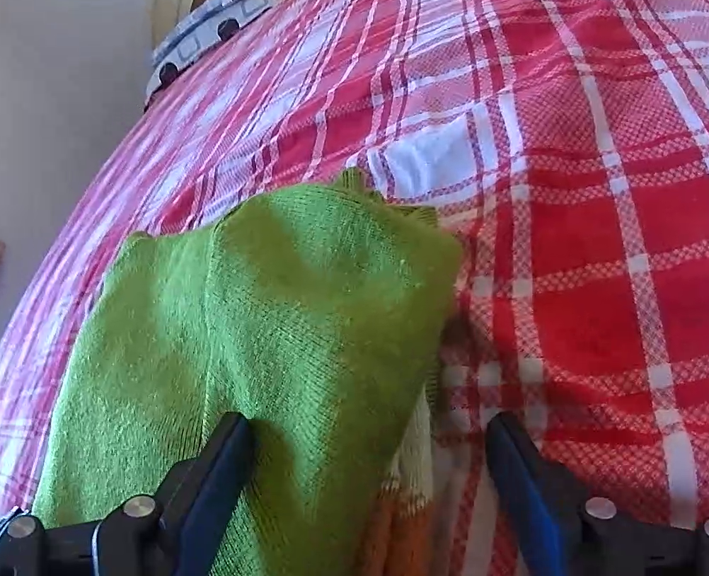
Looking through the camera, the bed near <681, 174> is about 11.9 cm away.
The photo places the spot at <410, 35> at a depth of 31.5 cm.
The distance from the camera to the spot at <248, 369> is 12.2 cm.
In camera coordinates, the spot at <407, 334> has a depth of 10.9 cm.
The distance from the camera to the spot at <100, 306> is 22.0 cm.
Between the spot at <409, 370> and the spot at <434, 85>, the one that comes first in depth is the spot at <409, 370>.
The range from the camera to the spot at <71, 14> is 139.9 cm.
